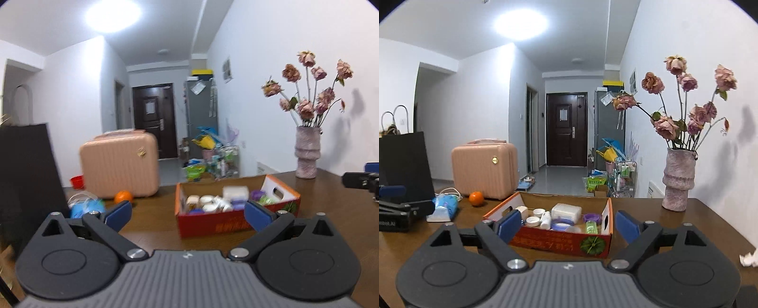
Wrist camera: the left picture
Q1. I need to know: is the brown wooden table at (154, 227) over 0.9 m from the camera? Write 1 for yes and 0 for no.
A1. 0

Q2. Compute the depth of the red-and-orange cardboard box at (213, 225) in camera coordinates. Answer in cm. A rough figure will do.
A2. 38

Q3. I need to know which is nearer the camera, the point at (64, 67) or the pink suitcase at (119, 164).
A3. pink suitcase at (119, 164)

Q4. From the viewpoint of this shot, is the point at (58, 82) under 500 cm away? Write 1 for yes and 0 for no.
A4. 1

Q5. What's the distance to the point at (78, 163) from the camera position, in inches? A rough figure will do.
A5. 100

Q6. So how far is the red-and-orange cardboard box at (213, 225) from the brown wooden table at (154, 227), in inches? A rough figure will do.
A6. 6

